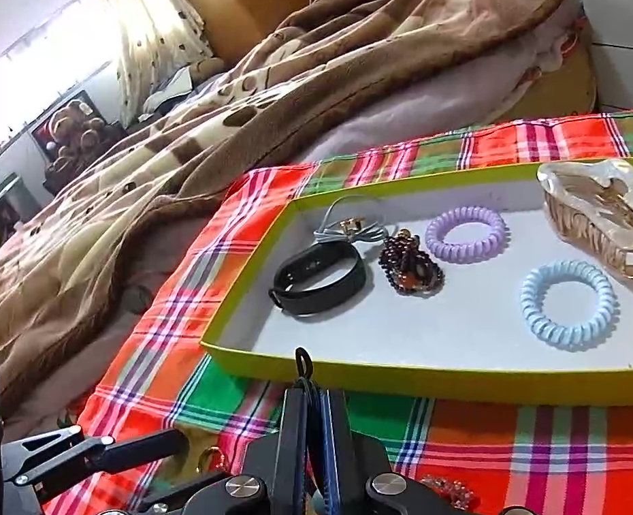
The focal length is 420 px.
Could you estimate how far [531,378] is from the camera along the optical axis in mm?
147

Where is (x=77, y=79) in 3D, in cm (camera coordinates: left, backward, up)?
(147.7, -216.0, 115.7)

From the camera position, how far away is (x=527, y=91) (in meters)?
0.66

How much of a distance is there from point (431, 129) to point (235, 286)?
1.445ft

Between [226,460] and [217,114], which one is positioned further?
[217,114]

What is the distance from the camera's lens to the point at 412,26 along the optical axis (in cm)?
92.9

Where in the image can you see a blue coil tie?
(570, 304)

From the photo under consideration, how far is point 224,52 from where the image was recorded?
2.26m

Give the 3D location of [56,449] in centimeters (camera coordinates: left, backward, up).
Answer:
(15.6, -19.6, -11.1)

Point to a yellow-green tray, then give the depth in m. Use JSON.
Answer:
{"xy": [463, 375], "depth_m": 0.162}

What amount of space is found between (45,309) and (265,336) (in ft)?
2.00

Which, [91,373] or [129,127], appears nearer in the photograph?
[91,373]

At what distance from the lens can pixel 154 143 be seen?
1.08 meters

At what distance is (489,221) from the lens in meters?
0.26

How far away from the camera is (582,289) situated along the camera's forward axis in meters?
0.19

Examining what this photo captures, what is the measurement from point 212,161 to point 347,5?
3.291 feet

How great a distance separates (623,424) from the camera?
134mm

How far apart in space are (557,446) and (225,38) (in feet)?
8.18

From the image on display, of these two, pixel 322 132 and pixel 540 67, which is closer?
pixel 322 132
